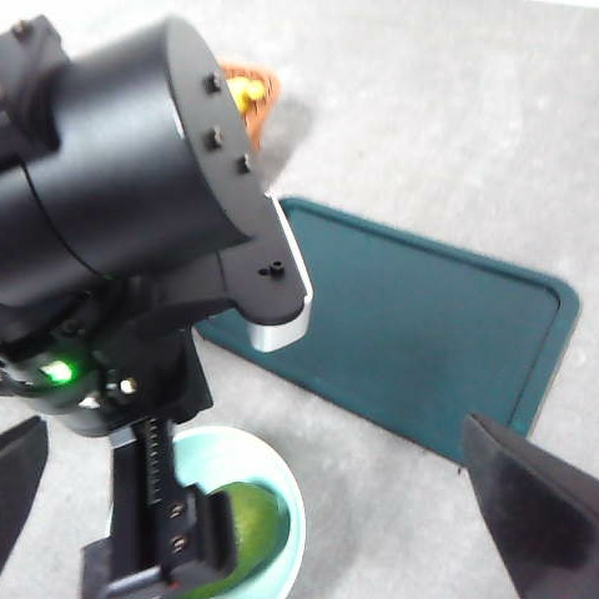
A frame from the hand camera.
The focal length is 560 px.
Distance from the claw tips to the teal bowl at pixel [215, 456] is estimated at 27.2 cm.
